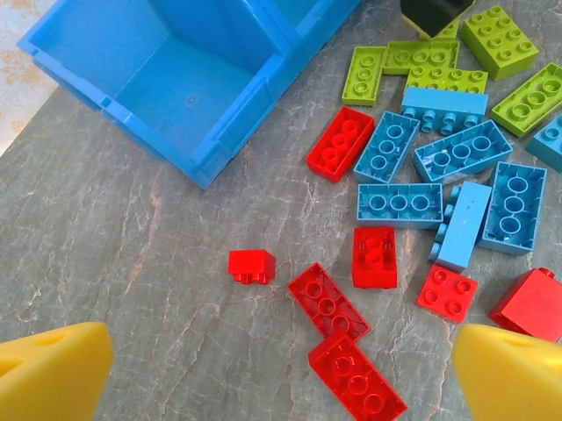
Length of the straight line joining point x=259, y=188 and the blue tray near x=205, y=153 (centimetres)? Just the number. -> 6.4
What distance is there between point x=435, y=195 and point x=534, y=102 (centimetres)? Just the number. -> 11.9
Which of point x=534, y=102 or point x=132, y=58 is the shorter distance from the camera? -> point x=534, y=102
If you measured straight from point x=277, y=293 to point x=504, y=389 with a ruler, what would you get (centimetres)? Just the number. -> 23.0
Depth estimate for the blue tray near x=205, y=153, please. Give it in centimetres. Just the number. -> 30.2
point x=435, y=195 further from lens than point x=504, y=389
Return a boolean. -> True
